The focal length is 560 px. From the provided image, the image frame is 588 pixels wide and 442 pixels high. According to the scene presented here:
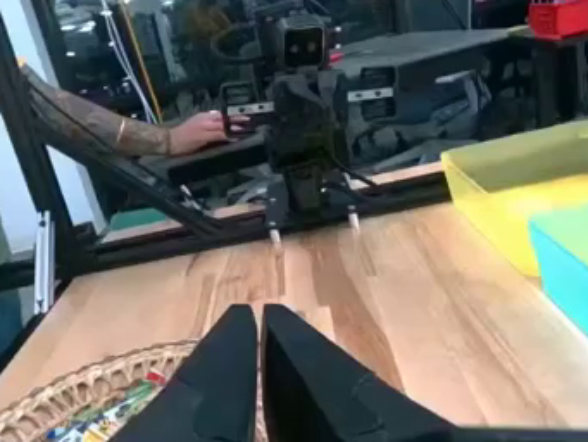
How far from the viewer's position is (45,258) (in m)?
0.726

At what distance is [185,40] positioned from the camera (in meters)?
3.466

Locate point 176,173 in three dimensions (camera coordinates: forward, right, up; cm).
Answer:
(113.2, -24.2, 9.7)

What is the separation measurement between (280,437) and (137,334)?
21.14 inches

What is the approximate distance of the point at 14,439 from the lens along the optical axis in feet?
1.467

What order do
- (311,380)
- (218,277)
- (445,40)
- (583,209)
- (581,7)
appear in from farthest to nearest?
(581,7) > (445,40) > (218,277) > (583,209) > (311,380)

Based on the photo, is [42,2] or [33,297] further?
[42,2]

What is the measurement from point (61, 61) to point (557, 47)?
9.212 ft

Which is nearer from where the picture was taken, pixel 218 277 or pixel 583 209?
pixel 583 209

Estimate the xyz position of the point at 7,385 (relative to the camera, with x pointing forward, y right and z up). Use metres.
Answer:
(0.534, -0.293, -0.170)

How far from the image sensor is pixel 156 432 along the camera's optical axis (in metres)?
0.058

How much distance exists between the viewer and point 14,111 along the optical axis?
706 mm

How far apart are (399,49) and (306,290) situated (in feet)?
2.859

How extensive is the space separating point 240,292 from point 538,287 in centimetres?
29.5

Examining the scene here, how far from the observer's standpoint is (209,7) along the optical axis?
11.228 feet

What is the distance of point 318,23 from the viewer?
568 millimetres

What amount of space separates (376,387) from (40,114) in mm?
758

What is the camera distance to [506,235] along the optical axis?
0.584 m

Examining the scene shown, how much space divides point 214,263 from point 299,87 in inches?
10.85

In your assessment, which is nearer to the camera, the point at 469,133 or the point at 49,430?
the point at 49,430

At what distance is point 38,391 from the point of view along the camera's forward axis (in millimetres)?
503

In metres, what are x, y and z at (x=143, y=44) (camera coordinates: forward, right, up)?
(3.463, -0.953, 1.120)

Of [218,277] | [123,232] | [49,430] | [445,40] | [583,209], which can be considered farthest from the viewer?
[445,40]
